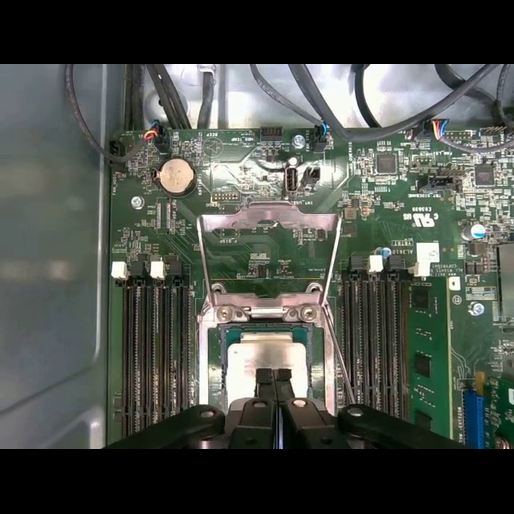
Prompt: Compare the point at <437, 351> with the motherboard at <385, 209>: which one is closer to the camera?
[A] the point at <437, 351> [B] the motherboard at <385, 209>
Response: [A]

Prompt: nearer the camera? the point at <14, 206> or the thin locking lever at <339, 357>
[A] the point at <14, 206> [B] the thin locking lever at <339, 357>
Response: [A]

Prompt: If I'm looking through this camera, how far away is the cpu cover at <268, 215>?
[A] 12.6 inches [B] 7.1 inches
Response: [B]

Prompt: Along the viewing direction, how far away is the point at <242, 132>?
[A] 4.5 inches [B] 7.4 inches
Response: [B]

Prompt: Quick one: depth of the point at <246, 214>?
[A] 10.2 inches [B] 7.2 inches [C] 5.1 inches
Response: [B]

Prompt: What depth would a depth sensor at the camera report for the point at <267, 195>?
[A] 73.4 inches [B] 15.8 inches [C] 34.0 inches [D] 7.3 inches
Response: [D]

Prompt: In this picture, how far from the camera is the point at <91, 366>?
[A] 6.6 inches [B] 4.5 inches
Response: [A]

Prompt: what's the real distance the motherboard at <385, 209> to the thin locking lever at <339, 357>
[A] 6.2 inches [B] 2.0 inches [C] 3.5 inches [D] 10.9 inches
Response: [C]

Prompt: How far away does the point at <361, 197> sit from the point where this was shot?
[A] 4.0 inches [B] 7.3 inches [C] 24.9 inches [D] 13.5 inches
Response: [B]

